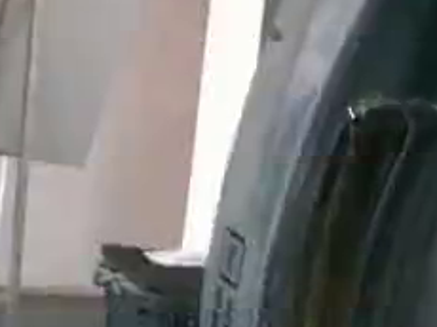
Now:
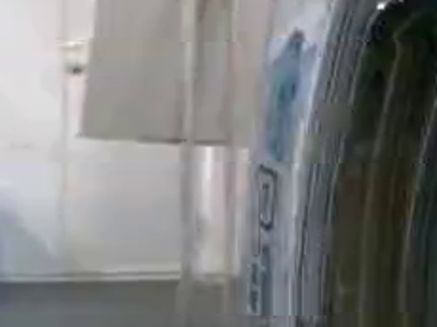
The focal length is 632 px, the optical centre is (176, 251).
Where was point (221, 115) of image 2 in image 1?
[15, 126]
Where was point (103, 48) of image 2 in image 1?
out of view
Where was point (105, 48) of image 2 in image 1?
out of view
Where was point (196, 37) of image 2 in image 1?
out of view
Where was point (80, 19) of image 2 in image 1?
out of view
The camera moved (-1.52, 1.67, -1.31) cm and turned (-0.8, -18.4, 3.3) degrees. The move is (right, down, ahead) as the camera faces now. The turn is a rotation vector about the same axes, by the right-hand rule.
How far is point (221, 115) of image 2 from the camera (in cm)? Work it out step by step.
Same point in image 1: (15, 126)
Lens distortion: small
Corrected for the turn = (15, 126) rotated by (0.8, 18.4, -3.3) degrees = (214, 124)
Parallax in y = 124 - 115 = 9 px, too small to triangulate
Depth: about 111.7 cm
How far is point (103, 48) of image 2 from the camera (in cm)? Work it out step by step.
Same point in image 1: out of view, so can't triangulate
Depth: about 104.8 cm
